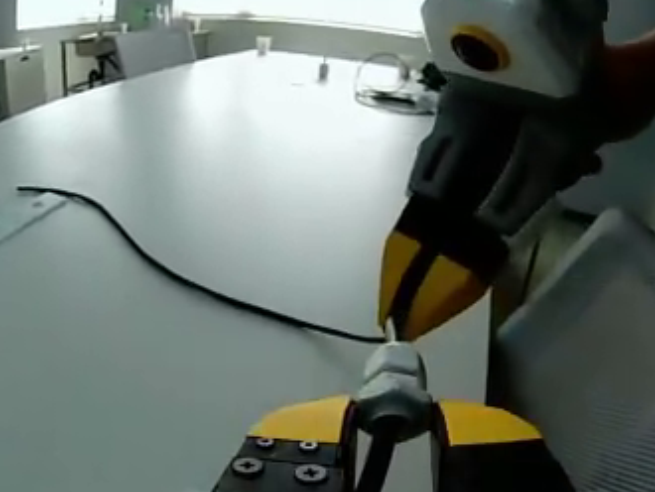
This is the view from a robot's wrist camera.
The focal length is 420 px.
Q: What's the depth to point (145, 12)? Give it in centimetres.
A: 276.5 centimetres
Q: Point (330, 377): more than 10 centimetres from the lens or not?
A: yes
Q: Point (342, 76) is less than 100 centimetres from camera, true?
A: no
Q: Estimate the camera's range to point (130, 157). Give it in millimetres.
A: 671 millimetres
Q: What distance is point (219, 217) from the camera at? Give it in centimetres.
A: 52.0 centimetres
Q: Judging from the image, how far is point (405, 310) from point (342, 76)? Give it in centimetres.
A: 143.0 centimetres
